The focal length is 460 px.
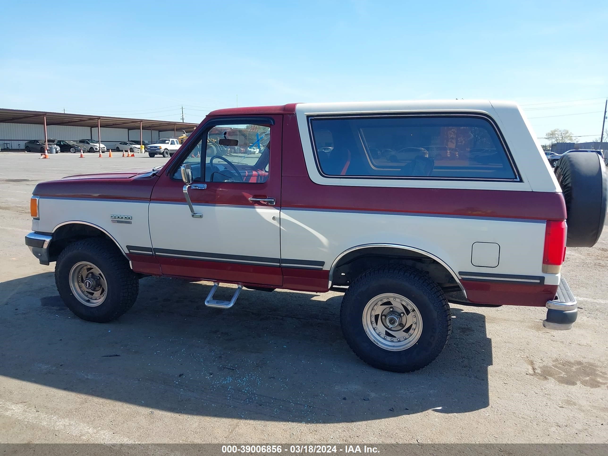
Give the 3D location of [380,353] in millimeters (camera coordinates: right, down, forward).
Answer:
(638, 1046, 3840)

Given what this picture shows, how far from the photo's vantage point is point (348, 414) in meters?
3.24

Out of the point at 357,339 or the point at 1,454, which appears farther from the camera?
the point at 357,339

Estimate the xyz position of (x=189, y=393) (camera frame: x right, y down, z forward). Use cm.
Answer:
(-86, 125, 349)

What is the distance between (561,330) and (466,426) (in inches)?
43.9

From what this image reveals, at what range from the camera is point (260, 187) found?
4.00 metres

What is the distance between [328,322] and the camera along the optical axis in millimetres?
4918

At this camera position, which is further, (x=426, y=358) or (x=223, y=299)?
(x=223, y=299)

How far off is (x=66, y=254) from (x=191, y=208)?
1.55m

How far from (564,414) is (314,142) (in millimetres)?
2782

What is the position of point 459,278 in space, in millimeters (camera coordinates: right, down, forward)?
(1208, 394, 3596)

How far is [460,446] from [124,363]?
8.96 feet

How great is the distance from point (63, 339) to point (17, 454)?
1.71 meters

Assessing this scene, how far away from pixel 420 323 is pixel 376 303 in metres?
0.39

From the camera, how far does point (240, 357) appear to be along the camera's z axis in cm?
408

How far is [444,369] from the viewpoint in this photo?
391 centimetres

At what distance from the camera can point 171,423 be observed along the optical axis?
313 centimetres

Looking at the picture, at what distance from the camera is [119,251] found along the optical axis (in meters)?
4.70

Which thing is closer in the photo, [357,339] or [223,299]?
[357,339]

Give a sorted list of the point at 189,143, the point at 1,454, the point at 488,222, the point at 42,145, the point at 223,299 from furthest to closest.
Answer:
the point at 42,145, the point at 223,299, the point at 189,143, the point at 488,222, the point at 1,454

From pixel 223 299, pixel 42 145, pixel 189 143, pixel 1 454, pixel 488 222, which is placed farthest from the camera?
pixel 42 145

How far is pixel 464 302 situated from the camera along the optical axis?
4.03 metres

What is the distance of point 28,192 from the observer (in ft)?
46.7
